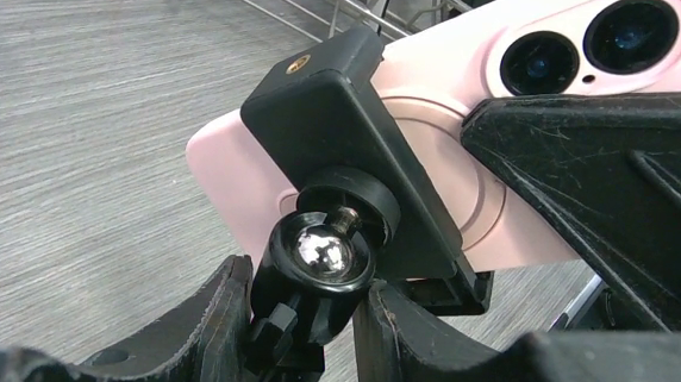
How much space is there between your fingertips and the black clamp located at [347, 142] (inches)? Roughly is fine.
approximately 2 inches
